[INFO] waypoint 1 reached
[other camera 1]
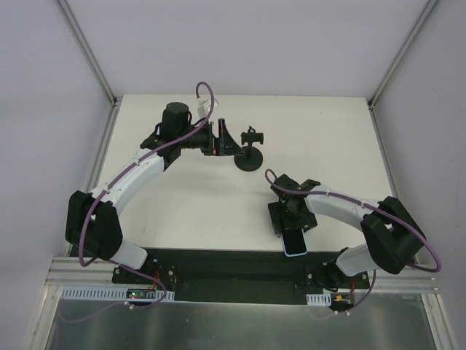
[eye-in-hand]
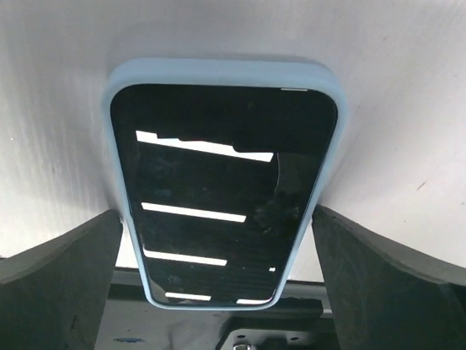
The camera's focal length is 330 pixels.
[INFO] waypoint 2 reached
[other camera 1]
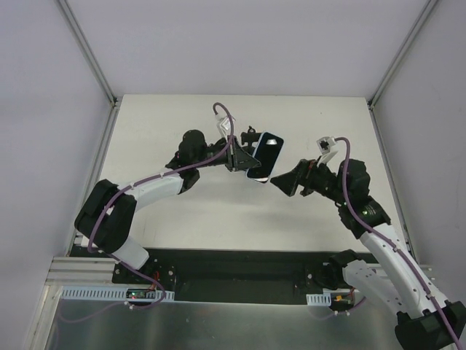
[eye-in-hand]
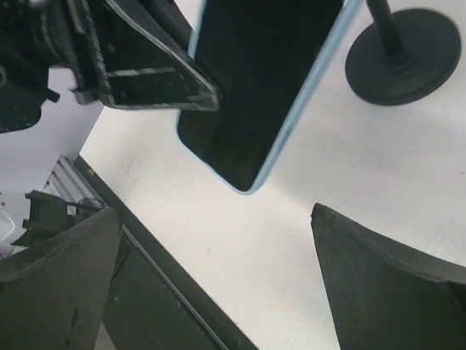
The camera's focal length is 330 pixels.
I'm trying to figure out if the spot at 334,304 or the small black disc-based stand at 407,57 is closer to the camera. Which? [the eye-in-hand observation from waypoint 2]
The spot at 334,304
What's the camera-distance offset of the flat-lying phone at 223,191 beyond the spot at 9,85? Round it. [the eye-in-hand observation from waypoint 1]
~3 cm
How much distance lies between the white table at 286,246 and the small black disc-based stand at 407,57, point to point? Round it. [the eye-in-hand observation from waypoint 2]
~24 cm
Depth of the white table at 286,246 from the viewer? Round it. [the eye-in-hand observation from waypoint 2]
~38 cm
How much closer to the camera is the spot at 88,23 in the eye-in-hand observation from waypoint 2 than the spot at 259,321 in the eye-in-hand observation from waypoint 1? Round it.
5 cm
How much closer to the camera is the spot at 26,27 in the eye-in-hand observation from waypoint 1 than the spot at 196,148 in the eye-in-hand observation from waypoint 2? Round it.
12 cm
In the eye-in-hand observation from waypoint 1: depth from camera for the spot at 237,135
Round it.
~11 cm
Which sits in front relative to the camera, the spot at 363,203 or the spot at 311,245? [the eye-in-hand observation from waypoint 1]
The spot at 363,203
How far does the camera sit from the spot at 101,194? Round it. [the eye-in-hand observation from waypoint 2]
~64 cm
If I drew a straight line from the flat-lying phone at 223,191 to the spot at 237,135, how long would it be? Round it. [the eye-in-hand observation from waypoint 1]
~3 cm
